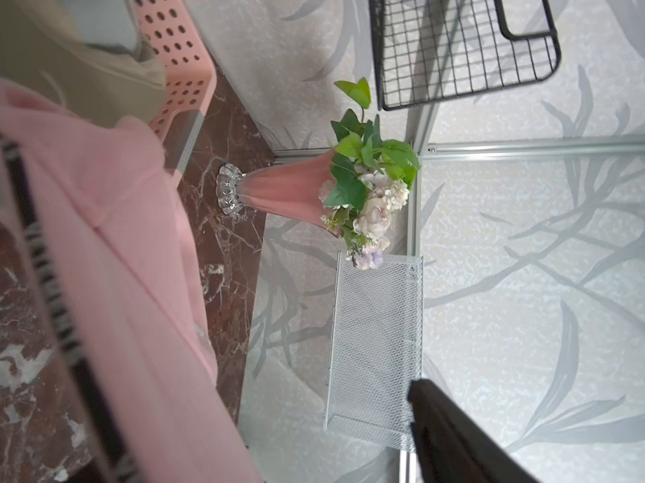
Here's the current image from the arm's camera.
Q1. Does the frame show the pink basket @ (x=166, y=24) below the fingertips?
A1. No

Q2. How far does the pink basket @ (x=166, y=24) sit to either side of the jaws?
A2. Left 14.7 cm

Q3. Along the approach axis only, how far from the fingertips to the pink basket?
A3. 30.4 cm

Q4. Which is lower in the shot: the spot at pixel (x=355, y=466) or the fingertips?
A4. The spot at pixel (x=355, y=466)

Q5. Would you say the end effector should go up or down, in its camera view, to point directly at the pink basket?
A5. Up

